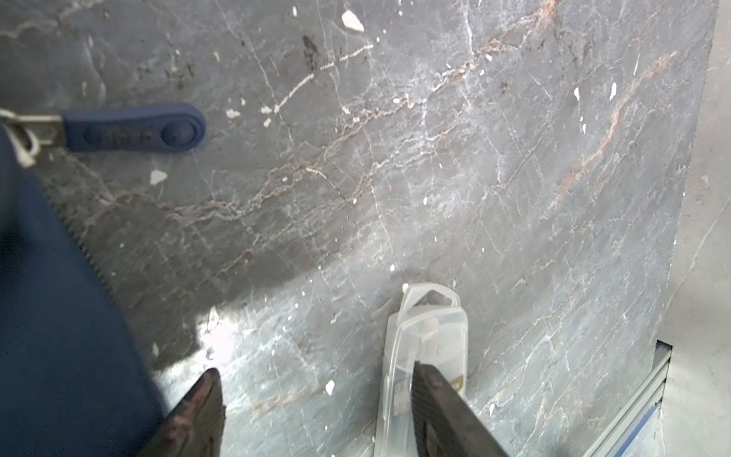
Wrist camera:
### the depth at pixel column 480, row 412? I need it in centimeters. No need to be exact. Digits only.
22

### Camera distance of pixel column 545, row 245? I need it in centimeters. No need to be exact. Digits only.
23

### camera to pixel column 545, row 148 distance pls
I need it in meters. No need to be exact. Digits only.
0.20

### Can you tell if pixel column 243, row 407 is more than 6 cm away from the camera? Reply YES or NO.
YES

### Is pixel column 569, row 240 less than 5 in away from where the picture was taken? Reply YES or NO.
NO

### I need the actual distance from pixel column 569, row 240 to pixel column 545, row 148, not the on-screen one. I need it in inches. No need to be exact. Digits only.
3

